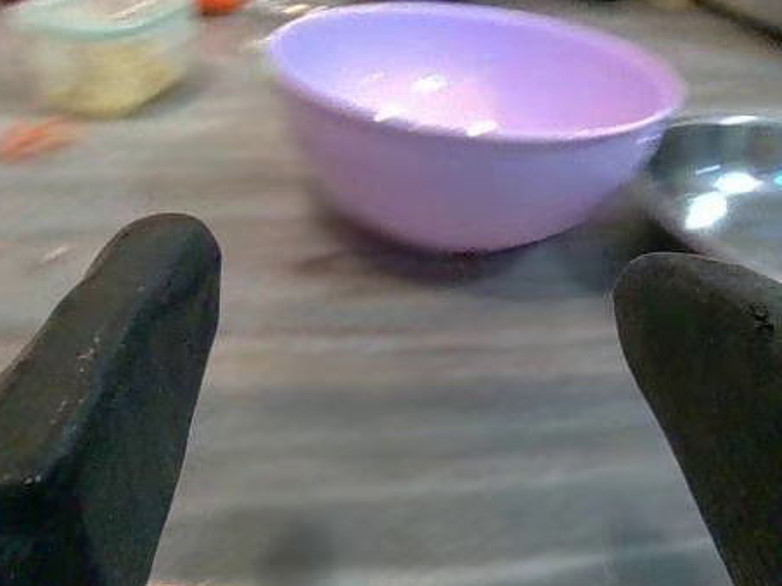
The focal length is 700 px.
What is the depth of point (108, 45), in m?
0.314
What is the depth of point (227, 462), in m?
0.168
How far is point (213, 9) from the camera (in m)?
0.493
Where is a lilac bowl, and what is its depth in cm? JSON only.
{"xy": [493, 154], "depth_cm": 19.4}
